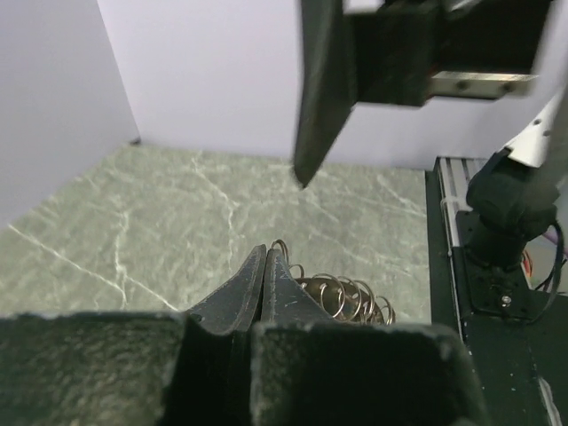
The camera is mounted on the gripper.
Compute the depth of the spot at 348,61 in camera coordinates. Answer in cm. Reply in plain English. The camera is separated from the spot at 348,61 by 17.2 cm.
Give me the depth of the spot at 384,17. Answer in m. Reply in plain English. The spot at 384,17 sits 0.163 m from the camera.
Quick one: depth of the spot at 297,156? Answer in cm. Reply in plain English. The spot at 297,156 is at a depth of 15.1 cm.
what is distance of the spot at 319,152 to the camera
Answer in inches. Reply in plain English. The spot at 319,152 appears at a camera distance of 6.4 in.
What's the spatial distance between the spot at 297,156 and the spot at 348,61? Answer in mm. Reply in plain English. The estimated distance from the spot at 348,61 to the spot at 297,156 is 61 mm.
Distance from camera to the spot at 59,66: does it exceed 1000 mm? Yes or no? No
